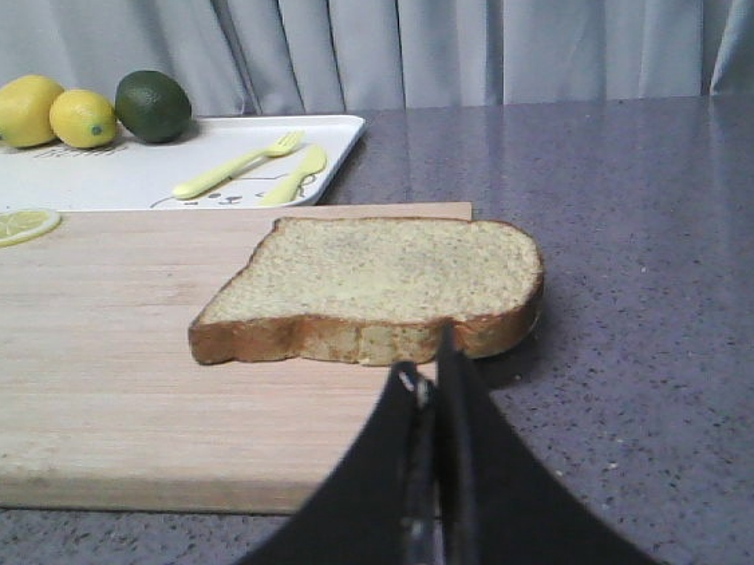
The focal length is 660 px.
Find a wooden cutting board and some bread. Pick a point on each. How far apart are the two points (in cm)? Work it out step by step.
Wooden cutting board: at (105, 366), depth ≈ 27.5 cm
Bread: at (378, 288), depth ≈ 28.5 cm
Difference in the image plane ≈ 11.7 cm
Depth difference = 28.5 - 27.5 = 1.0 cm
Straight-line distance = sqrt(difference in the image plane^2 + depth difference^2) = sqrt(11.7^2 + 1.0^2) = 11.7 cm
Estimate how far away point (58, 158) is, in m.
0.633
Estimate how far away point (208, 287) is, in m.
0.338
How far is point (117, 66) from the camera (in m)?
0.771
